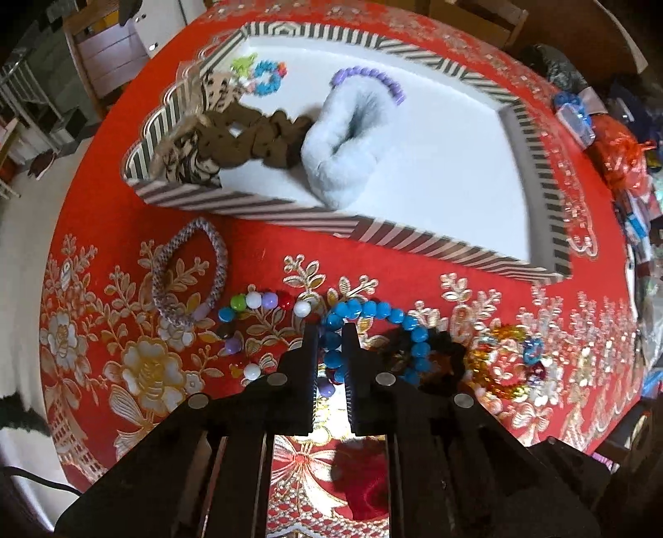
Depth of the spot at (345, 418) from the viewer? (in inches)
The camera is 5.2 in from the spot at (345, 418).
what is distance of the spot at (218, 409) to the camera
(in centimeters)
Maybe 6.6 cm.
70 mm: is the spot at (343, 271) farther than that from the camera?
yes
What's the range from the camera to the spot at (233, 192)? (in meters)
The spot at (233, 192) sits about 0.116 m away.
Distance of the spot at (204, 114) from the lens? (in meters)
About 0.134 m from the camera.
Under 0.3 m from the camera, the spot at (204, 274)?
yes
